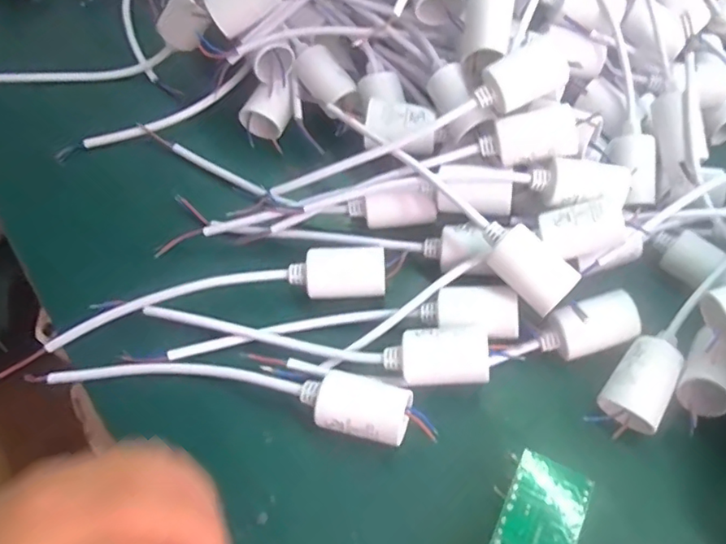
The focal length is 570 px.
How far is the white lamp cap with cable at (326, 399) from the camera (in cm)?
28.6
